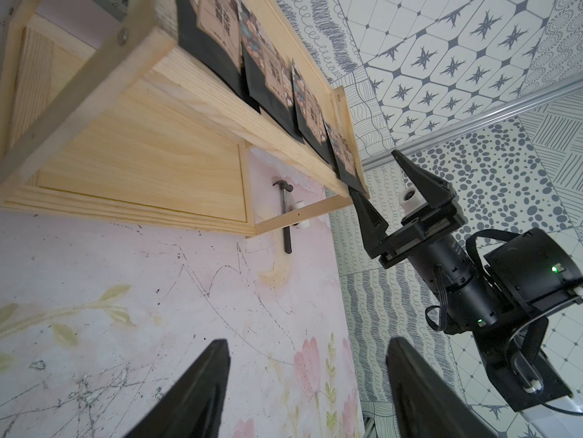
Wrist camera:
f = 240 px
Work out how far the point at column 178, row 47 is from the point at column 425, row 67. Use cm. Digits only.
58
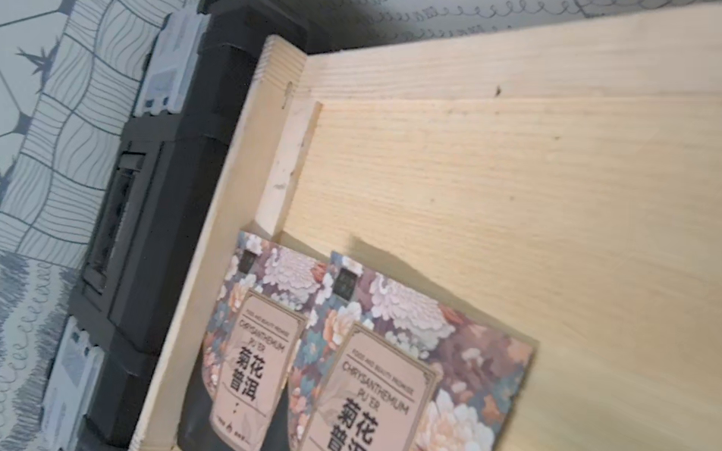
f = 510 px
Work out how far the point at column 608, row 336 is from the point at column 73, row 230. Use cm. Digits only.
60
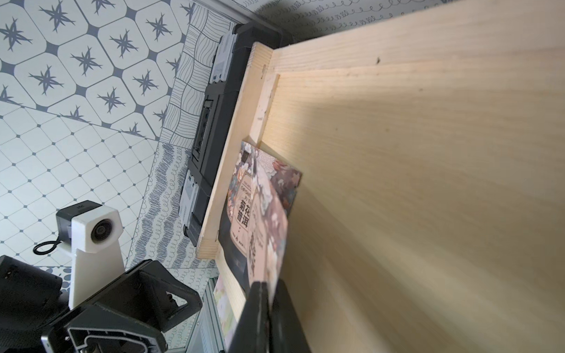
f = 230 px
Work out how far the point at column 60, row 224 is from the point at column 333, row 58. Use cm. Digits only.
26
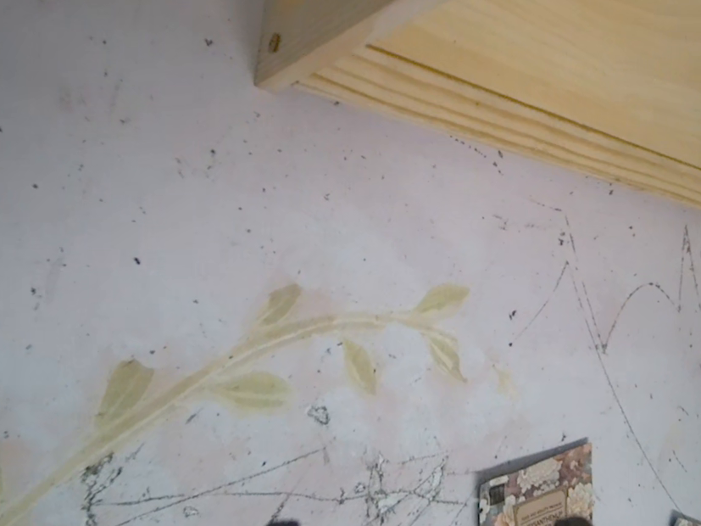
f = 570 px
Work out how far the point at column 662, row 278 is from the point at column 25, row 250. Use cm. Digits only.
32
